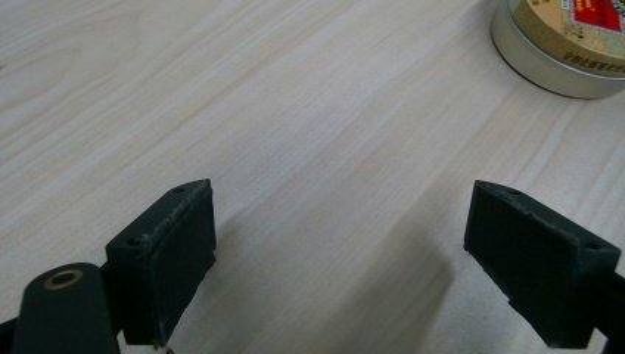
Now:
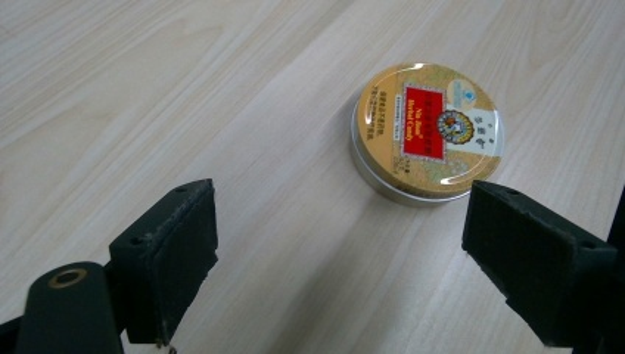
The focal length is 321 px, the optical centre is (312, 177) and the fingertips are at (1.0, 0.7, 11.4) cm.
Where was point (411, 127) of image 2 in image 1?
[581, 0]
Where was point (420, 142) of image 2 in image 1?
[593, 14]
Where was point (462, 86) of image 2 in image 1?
out of view
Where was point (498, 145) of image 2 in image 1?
out of view
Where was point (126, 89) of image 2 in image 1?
out of view
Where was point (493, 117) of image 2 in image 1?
out of view
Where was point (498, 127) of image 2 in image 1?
out of view
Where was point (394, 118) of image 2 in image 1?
out of view
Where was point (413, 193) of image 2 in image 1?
[583, 64]
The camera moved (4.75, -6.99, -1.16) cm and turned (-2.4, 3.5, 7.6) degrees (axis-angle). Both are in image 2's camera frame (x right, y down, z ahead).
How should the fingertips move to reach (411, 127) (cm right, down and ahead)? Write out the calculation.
In image 1: (581, 0)
Lens distortion: small
With the camera's turn undone = (581, 0) rotated by (2.4, -3.5, -7.6) degrees = (530, -42)
Shift in y = -42 - 127 = -169 px
Pixels from centre = -42 - 177 = -219 px
Depth = (focal length * move down - pixels from centre * move ahead) / shift = (321 * (-6.99) - (-219) * (-1.16)) / (-169) = (-2243.79 - 254.04) / (-169) = -2497.83 / (-169) = 14.8 cm
Right of the camera = (x - centre x) * depth / focal length = (411 - 312) * 14.8 / 321 = 4.6 cm
Down from the camera = (y - centre y) * depth / focal length = (127 - 177) * 14.8 / 321 = -2.3 cm
From the fingertips = (right, down, depth) - fingertips = (4.6, -2.3, 14.8) - (1.0, 0.7, 11.4) = (3.6, -3.0, 3.4) cm
Is that point where the fingertips would close? no
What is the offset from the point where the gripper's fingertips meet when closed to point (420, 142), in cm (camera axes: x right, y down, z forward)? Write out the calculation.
In image 1: (593, 14)
Lens distortion: small
With the camera's turn undone = (593, 14) rotated by (2.4, -3.5, -7.6) degrees = (543, -29)
Shift in y = -29 - 142 = -171 px
Pixels from centre = -29 - 177 = -206 px
Depth = (focal length * move down - pixels from centre * move ahead) / shift = (321 * (-6.99) - (-206) * (-1.16)) / (-171) = (-2243.79 - 238.96) / (-171) = -2482.75 / (-171) = 14.5 cm
Right of the camera = (x - centre x) * depth / focal length = (420 - 312) * 14.5 / 321 = 4.9 cm
Down from the camera = (y - centre y) * depth / focal length = (142 - 177) * 14.5 / 321 = -1.6 cm
From the fingertips = (right, down, depth) - fingertips = (4.9, -1.6, 14.5) - (1.0, 0.7, 11.4) = (3.9, -2.3, 3.1) cm
Is that point where the fingertips would close? no
